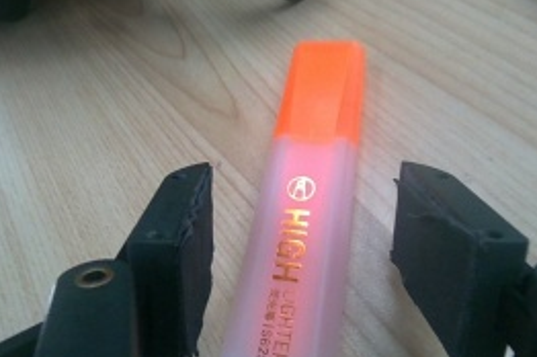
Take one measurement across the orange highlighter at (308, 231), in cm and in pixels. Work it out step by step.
True size: about 2.4 cm
Endpoints: (253, 226), (349, 236)
Size in pixels = sqrt((349 - 253)^2 + (236 - 226)^2) = 97 px
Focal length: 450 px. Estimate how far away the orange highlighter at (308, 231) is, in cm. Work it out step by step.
Distance from the camera = focal length * true size / size in pixels = 450 * 2.4 / 97 = 11.1 cm
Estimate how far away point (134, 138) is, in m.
0.151
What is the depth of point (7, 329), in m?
0.117
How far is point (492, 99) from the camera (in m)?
0.135
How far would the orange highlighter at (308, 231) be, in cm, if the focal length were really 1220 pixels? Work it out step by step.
Distance from the camera = focal length * true size / size in pixels = 1220 * 2.4 / 97 = 30.2 cm
